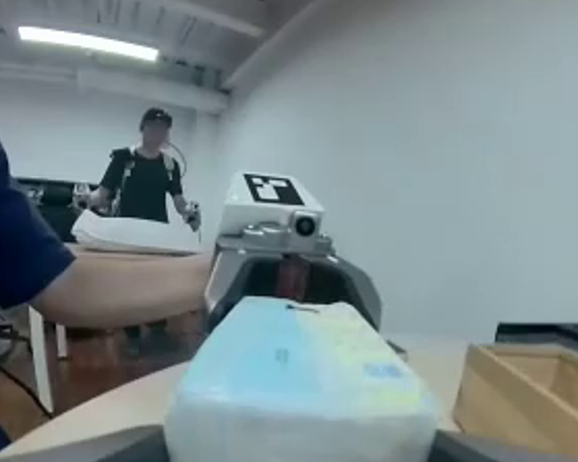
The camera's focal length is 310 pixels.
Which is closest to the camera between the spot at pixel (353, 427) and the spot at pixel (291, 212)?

the spot at pixel (353, 427)

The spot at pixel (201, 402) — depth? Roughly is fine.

~0.06 metres

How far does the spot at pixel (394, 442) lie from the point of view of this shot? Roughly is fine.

~0.06 metres

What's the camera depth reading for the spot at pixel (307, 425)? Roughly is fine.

~0.06 metres

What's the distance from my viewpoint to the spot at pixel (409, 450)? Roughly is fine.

~0.06 metres

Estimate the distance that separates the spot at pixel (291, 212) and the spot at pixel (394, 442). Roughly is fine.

~0.22 metres

